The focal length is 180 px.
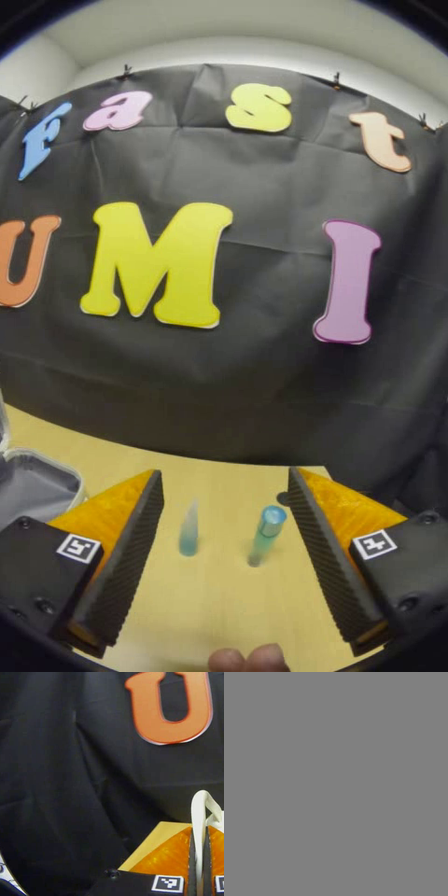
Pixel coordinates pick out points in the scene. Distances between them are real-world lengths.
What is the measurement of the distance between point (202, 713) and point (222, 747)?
133 millimetres

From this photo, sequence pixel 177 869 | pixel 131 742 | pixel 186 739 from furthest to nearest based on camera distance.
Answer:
1. pixel 131 742
2. pixel 186 739
3. pixel 177 869

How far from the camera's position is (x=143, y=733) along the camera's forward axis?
0.56 metres

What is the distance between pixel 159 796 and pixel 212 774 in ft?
0.74

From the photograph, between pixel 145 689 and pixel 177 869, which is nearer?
pixel 177 869

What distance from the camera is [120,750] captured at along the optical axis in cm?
64.1

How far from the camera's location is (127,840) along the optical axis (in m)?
0.79

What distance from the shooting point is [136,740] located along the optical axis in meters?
0.59

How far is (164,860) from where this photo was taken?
9.8 cm

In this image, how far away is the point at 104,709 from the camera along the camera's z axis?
623 millimetres

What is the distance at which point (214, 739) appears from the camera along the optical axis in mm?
416

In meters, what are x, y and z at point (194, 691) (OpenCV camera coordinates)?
(0.214, -0.301, 0.393)

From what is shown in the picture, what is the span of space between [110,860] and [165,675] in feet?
2.76

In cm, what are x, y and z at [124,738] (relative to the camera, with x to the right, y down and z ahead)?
(3.9, -18.1, 61.6)

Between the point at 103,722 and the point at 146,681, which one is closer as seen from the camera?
the point at 146,681

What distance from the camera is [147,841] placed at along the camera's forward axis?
565mm

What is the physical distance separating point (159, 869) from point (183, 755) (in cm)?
48.6

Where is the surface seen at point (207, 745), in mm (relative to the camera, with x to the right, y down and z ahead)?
(272, -127, 439)

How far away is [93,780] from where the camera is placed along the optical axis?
28.03 inches

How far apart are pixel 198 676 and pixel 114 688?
312 mm

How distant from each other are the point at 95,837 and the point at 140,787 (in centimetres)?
30.8

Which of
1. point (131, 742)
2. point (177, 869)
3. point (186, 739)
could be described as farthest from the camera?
point (131, 742)

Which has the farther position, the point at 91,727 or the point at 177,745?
the point at 91,727
